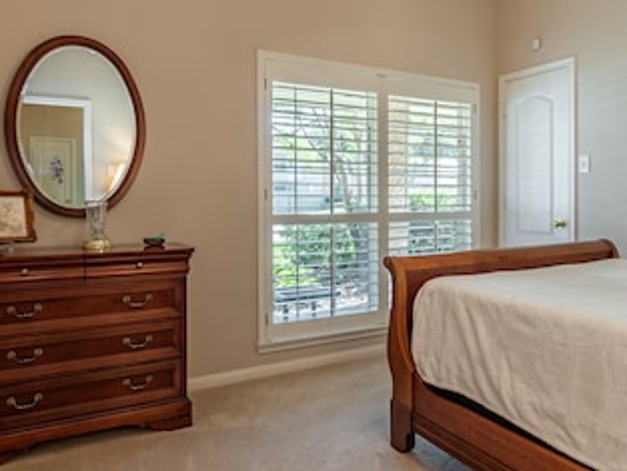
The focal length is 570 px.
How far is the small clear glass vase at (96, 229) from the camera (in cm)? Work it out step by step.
Edges: (97, 200), (96, 252)
True size ≈ 26.0 cm
Apparent size = √((97 - 96)² + (252 - 200)²) = 52 px
Distance = focal length · true size / apparent size = 570 · 26.0 / 52 = 285.0 cm
